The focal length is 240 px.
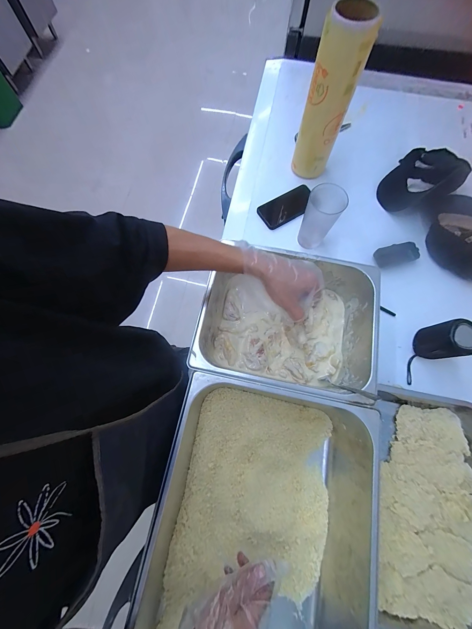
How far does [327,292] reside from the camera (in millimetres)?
548

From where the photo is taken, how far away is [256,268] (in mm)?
340

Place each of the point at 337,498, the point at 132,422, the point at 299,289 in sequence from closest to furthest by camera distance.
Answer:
the point at 132,422 < the point at 299,289 < the point at 337,498

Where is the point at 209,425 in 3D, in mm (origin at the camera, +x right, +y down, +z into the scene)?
(-52, 217, 467)

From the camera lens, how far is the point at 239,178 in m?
0.702

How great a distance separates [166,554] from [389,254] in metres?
0.779

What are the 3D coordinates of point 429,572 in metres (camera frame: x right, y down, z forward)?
(0.334, 0.445, 0.412)

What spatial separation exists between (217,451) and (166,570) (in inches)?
7.66

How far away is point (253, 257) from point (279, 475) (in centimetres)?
41.5

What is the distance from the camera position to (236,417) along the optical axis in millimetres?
463

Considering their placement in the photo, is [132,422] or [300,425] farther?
[300,425]

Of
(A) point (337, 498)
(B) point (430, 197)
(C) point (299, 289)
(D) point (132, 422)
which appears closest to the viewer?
(D) point (132, 422)

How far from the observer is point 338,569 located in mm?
385

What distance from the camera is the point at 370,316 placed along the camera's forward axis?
449 mm

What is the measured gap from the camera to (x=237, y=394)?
1.517ft

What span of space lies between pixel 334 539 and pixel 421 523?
0.533 feet

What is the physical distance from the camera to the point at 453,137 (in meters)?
0.744

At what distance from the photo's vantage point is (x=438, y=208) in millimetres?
616

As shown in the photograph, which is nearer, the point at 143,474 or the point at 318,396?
the point at 143,474

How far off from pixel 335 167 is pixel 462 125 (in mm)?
460

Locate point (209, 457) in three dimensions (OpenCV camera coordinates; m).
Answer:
(-0.052, 0.278, 0.464)

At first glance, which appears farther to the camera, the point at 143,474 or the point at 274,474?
the point at 274,474

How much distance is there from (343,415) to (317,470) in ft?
0.421
